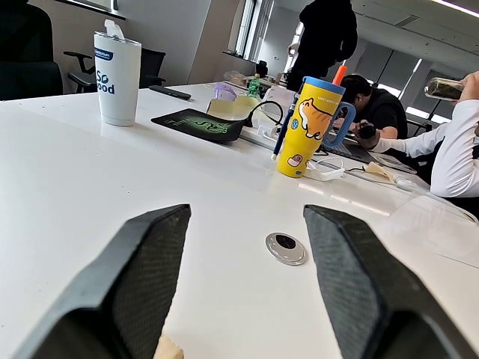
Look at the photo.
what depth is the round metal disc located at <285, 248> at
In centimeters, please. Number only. 29.7
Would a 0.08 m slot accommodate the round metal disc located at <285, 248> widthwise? Yes
